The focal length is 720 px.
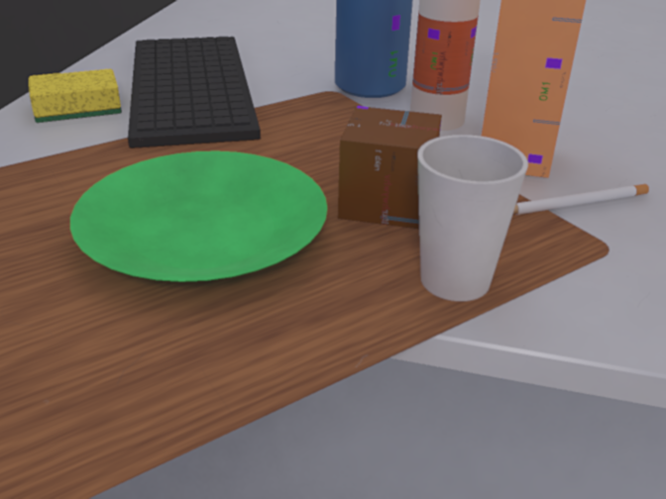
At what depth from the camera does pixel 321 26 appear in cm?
106.5

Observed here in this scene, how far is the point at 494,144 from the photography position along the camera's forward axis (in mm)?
507

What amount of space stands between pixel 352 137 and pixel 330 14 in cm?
61.1

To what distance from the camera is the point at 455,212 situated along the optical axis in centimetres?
47.1

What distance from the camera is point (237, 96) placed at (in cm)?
78.5

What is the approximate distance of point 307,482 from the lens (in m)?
1.533

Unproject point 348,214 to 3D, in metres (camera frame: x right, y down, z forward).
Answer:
(0.013, -0.029, 0.604)

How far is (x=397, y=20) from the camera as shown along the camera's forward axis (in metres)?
0.785

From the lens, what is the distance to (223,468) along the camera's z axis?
1559 millimetres

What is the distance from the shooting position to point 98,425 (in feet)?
1.361

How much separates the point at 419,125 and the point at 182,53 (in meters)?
0.422

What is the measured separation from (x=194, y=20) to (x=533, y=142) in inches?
24.38

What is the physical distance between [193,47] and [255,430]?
3.257 feet

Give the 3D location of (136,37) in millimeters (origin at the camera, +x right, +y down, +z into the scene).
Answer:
(-274, -296, 1006)

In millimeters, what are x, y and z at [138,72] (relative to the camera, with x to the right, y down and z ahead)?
(-228, -207, 847)

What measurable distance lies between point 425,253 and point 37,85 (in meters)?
0.487

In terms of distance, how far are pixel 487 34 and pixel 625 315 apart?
0.647 meters

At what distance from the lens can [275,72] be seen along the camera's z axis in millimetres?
900
